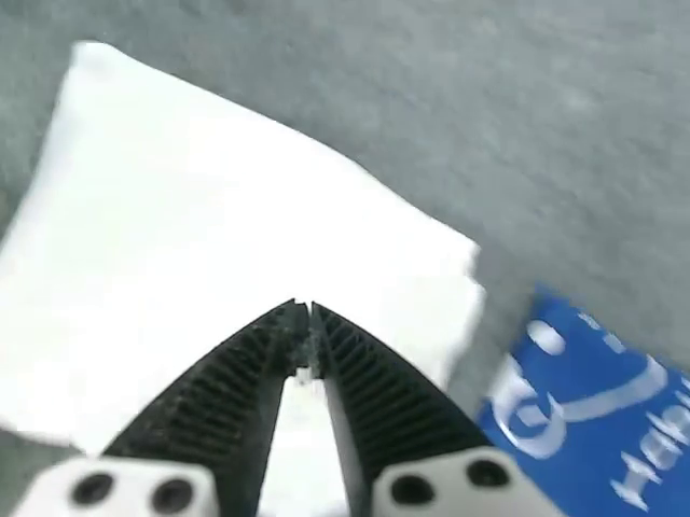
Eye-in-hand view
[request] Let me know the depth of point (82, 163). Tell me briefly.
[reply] About 20 centimetres from the camera.
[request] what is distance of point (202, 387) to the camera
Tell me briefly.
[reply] I'd estimate 10 centimetres.
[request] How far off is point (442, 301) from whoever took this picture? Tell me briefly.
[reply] 22 centimetres, roughly.
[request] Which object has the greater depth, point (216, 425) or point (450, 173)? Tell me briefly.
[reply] I think point (450, 173).
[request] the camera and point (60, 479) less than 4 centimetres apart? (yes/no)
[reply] No
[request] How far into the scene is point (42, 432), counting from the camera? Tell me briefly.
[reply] 20 centimetres, roughly.
